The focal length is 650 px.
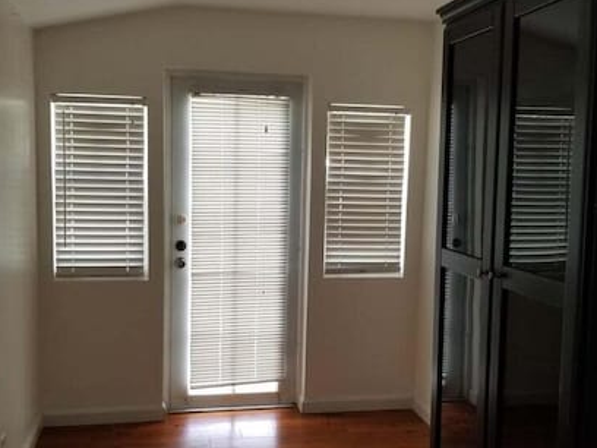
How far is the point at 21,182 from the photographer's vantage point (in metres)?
3.12

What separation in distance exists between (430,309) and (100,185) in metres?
2.03

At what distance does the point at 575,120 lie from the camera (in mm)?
1553

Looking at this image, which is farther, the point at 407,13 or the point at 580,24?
the point at 407,13

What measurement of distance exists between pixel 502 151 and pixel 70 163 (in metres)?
2.47

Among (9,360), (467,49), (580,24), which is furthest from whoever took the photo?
(9,360)

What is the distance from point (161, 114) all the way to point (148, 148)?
20 centimetres

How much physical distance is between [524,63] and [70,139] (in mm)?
2548

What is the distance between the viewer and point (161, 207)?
11.9 feet

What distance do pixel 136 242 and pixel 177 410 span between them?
1.06 m

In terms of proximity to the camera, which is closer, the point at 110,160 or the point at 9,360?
the point at 9,360

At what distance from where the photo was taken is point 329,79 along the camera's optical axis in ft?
12.4

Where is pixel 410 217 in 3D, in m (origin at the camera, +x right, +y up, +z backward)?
(0.68, 0.04, -3.92)

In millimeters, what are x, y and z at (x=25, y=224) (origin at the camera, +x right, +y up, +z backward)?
(-1361, -4, -3243)

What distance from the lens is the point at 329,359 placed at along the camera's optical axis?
155 inches

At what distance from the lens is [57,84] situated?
3.51 meters

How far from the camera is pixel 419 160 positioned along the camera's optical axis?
390 cm

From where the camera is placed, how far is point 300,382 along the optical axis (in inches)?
157

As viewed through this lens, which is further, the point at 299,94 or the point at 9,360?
the point at 299,94

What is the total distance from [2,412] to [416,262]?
2397mm

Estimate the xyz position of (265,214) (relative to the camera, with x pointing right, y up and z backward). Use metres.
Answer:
(-0.20, 0.06, -3.89)

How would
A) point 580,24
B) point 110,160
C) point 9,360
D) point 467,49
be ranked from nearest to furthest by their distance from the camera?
point 580,24 < point 467,49 < point 9,360 < point 110,160

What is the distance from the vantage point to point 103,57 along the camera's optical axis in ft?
11.6
